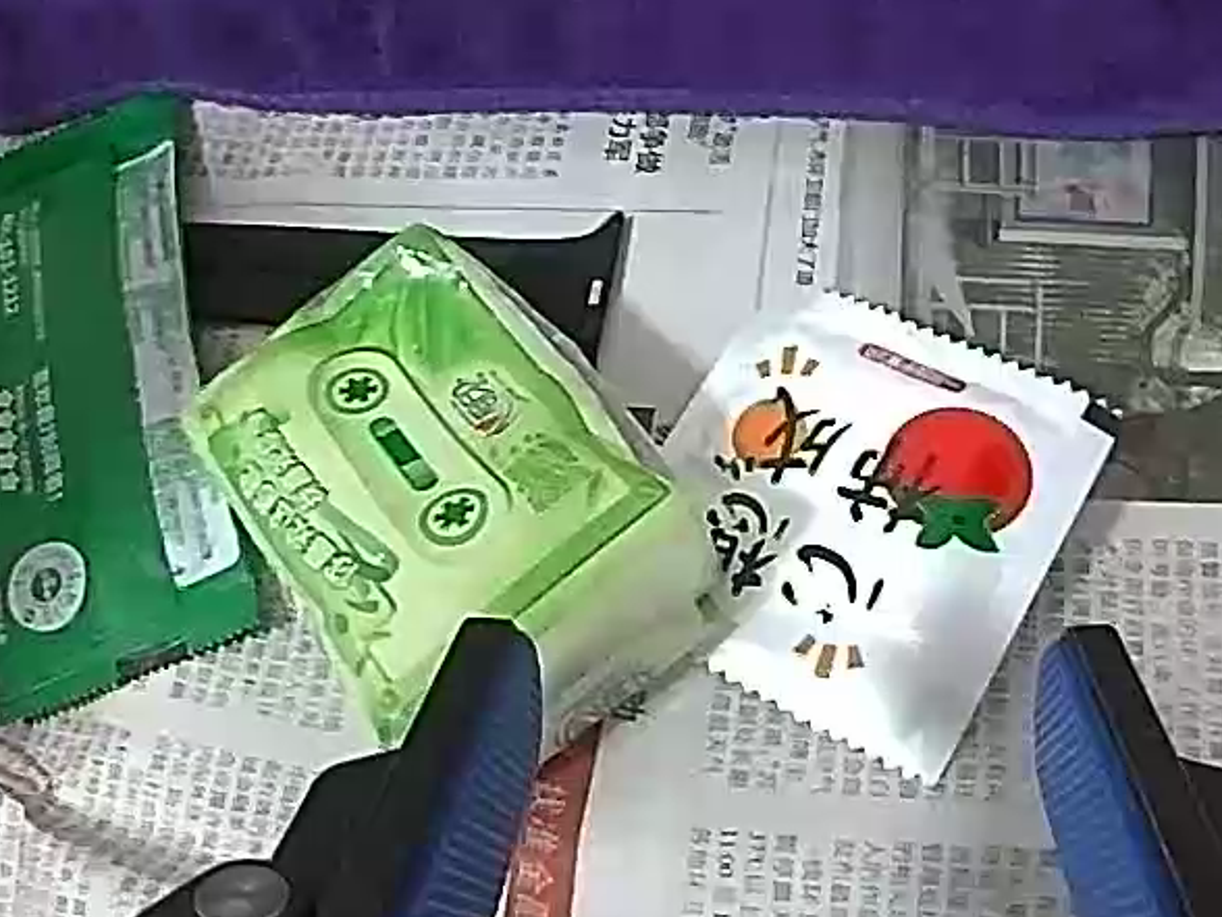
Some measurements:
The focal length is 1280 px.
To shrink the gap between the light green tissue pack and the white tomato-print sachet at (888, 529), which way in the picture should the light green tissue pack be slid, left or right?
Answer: Right
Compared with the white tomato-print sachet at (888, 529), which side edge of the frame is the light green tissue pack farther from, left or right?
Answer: Right
